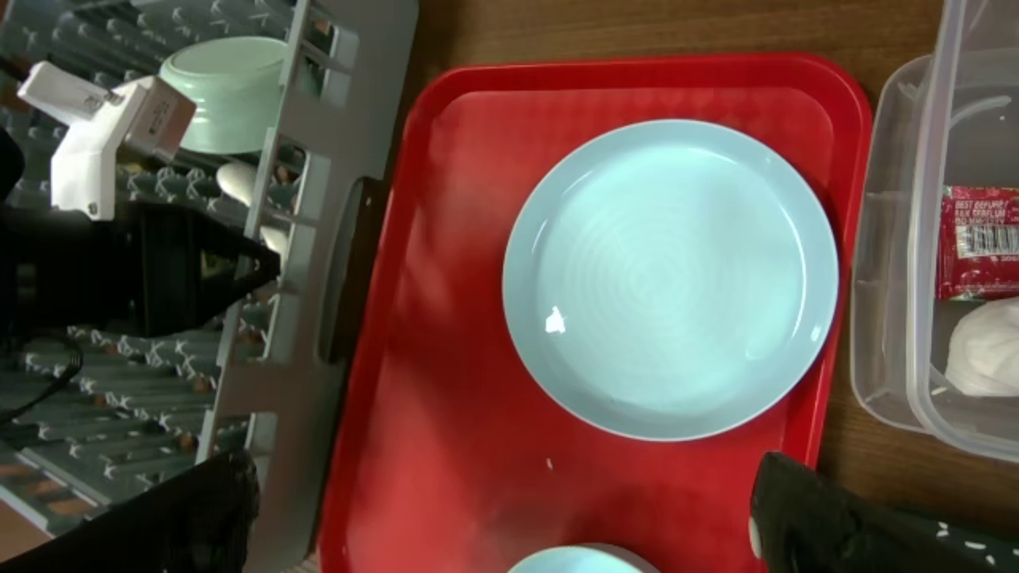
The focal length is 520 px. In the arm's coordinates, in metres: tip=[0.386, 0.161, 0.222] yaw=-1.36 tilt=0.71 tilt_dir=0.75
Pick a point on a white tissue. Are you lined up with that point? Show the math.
White tissue: at (981, 373)
Spot straight below the gripper: (663, 406)
Gap right in the image ~ 0.135 m
Gap up in the image ~ 0.018 m
Image right, in the arm's axes = (cos(yaw), sin(yaw)) = (cos(-1.36), sin(-1.36)) = (0.209, -0.978)
Image up, in the arm's axes = (-sin(yaw), cos(yaw)) = (0.978, 0.209)
Move = gap right * image right + gap up * image up = 0.135 * (0.209, -0.978) + 0.018 * (0.978, 0.209) = (0.046, -0.128) m
New position = tip + move = (0.386, 0.161) + (0.046, -0.128) = (0.432, 0.033) m
Distance to move = sqrt(0.046**2 + (-0.128)**2) = 0.136 m
Lined up (within 0.02 m)? 0.136 >= 0.02, so no
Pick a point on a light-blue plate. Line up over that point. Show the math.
Light-blue plate: at (671, 268)
Spot straight below the gripper: (663, 406)
Gap right in the image ~ 0.007 m
Gap up in the image ~ 0.080 m
Image right, in the arm's axes = (cos(yaw), sin(yaw)) = (cos(-1.36), sin(-1.36)) = (0.209, -0.978)
Image up, in the arm's axes = (-sin(yaw), cos(yaw)) = (0.978, 0.209)
Move = gap right * image right + gap up * image up = 0.007 * (0.209, -0.978) + 0.080 * (0.978, 0.209) = (0.080, 0.010) m
New position = tip + move = (0.386, 0.161) + (0.080, 0.010) = (0.466, 0.171) m
Distance to move = sqrt(0.080**2 + 0.010**2) = 0.081 m
Lined up before the move (within 0.02 m)? 0.081 >= 0.02, so no
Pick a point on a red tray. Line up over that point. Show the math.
Red tray: at (480, 479)
Spot straight below the gripper: (663, 406)
Gap right in the image ~ -0.122 m
Gap up in the image ~ -0.053 m
Image right, in the arm's axes = (cos(yaw), sin(yaw)) = (cos(-1.36), sin(-1.36)) = (0.209, -0.978)
Image up, in the arm's axes = (-sin(yaw), cos(yaw)) = (0.978, 0.209)
Move = gap right * image right + gap up * image up = -0.122 * (0.209, -0.978) + (-0.053) * (0.978, 0.209) = (-0.077, 0.108) m
New position = tip + move = (0.386, 0.161) + (-0.077, 0.108) = (0.309, 0.269) m
Distance to move = sqrt((-0.077)**2 + 0.108**2) = 0.133 m
Lined up before the move (within 0.02 m)? 0.133 >= 0.02, so no
